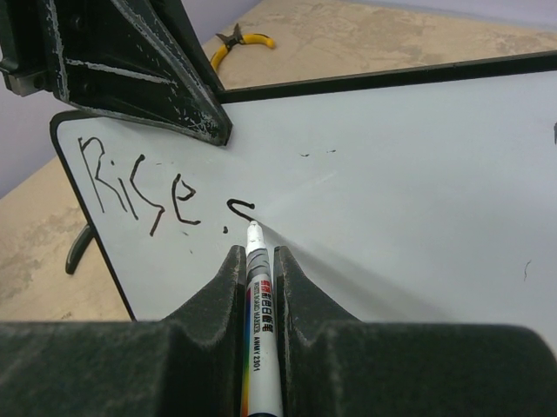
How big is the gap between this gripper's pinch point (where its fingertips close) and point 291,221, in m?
0.05

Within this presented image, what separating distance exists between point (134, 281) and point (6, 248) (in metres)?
0.37

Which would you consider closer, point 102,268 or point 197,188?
point 197,188

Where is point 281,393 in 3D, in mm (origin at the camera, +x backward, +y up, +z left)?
(-81, -40, -1)

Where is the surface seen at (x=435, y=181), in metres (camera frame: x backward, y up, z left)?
(-0.155, 0.011, -0.064)

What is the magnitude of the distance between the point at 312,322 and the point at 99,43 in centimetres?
15.9

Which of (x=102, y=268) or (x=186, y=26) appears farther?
(x=102, y=268)

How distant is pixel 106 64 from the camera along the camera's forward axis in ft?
0.56

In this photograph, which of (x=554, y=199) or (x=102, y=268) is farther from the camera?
(x=102, y=268)

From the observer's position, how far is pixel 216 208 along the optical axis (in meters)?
0.21

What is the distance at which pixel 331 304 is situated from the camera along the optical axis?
0.10 metres

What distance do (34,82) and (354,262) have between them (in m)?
0.18

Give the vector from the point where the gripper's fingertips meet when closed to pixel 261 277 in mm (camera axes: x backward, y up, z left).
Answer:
(25, 6, -1)

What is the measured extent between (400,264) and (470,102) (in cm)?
7.9

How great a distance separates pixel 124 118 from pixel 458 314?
189 millimetres

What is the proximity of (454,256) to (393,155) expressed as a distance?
54 mm

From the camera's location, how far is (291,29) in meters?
0.64

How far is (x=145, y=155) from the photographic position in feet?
0.70

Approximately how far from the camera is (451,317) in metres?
0.18

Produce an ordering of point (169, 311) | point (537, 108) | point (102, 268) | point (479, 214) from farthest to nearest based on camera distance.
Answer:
point (102, 268)
point (169, 311)
point (479, 214)
point (537, 108)

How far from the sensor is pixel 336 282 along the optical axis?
0.20 metres

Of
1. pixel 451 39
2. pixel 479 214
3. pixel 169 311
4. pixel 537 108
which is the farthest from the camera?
pixel 451 39

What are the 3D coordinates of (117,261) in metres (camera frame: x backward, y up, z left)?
(-0.272, -0.039, 0.119)

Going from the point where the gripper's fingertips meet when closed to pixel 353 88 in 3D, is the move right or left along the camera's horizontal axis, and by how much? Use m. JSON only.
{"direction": "right", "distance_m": 0.038}

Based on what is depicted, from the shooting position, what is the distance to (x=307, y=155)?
0.564 feet

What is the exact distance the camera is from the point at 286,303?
0.319 feet

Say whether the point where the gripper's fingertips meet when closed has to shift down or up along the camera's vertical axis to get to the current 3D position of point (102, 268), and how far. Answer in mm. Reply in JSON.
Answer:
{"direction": "down", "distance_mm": 43}
